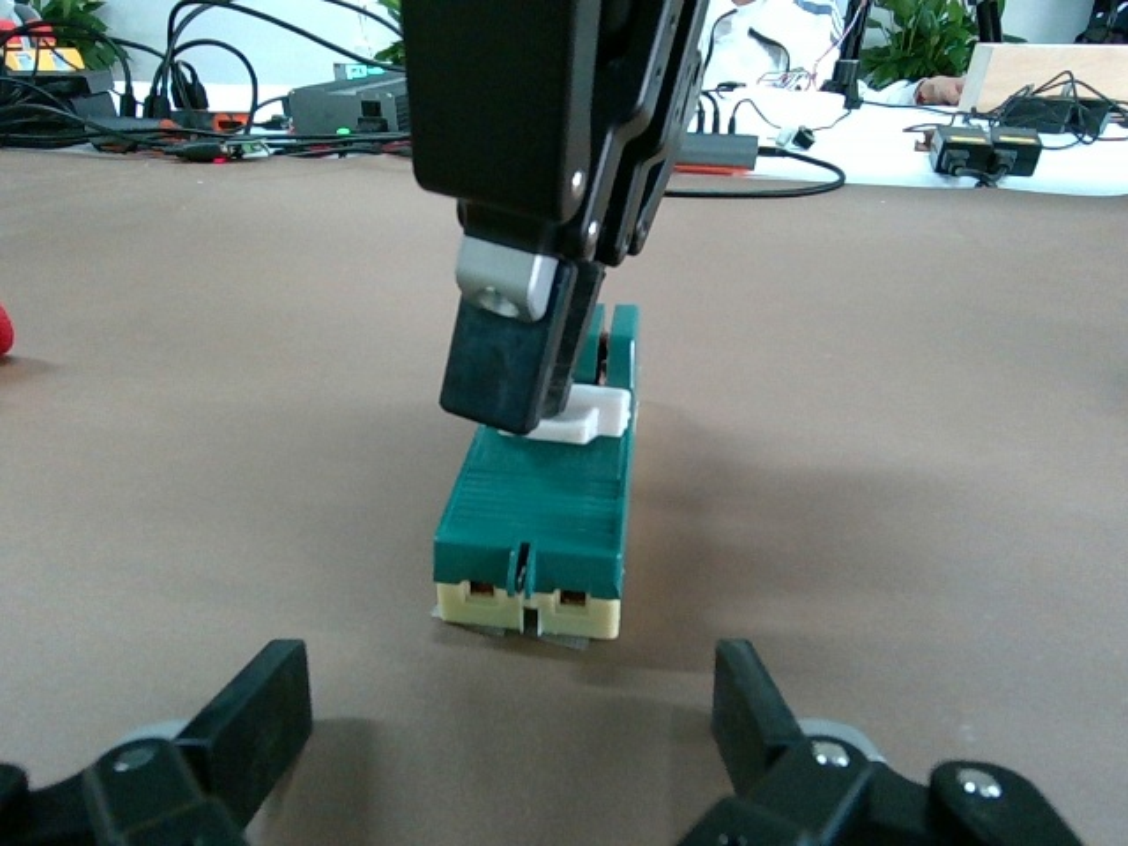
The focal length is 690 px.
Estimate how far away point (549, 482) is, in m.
0.17
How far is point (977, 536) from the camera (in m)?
0.20
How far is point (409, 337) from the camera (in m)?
0.31
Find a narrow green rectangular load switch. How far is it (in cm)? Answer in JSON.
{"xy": [531, 538], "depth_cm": 15.6}
